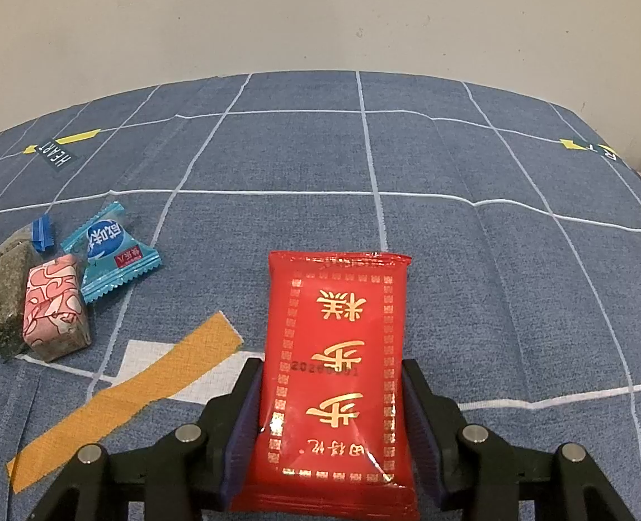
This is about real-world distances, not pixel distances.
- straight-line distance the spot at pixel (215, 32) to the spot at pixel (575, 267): 16.8 in
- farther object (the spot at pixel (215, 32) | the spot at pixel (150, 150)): The spot at pixel (215, 32)
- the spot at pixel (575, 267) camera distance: 6.3 in
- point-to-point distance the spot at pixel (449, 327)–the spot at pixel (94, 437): 6.2 in
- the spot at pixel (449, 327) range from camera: 5.4 in
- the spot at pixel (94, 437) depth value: 4.1 in
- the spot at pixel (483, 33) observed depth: 12.1 in
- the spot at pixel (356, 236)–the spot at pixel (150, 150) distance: 7.7 in
